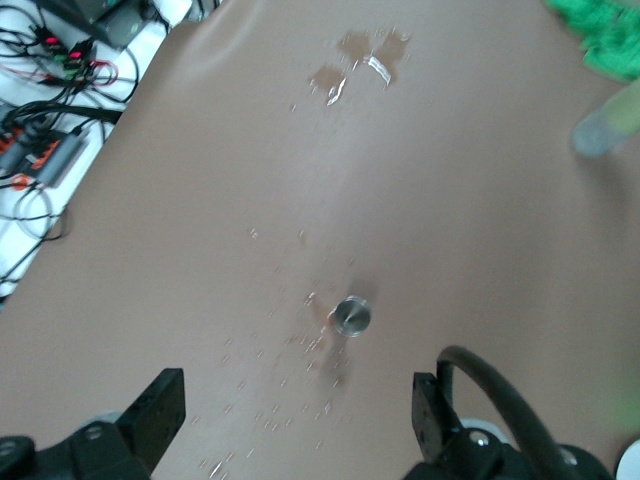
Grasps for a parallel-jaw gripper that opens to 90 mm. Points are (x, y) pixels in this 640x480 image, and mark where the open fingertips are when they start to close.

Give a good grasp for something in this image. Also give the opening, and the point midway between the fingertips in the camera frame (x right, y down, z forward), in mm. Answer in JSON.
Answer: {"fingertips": [[339, 294], [361, 340]], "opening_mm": 67, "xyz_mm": [38, 100, 531]}

